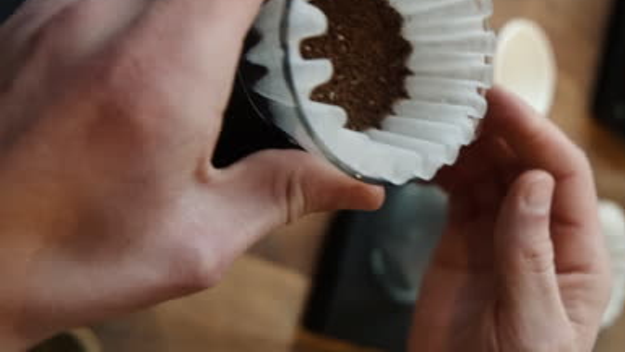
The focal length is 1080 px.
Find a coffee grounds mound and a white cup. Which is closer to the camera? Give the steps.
Coffee grounds mound: pixel (361, 52), depth ≈ 43.4 cm
White cup: pixel (526, 64), depth ≈ 67.8 cm
Comparison: 43.4 < 67.8
Closer: coffee grounds mound
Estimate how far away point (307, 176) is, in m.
0.42
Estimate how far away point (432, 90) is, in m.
0.45
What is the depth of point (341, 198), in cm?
43.1
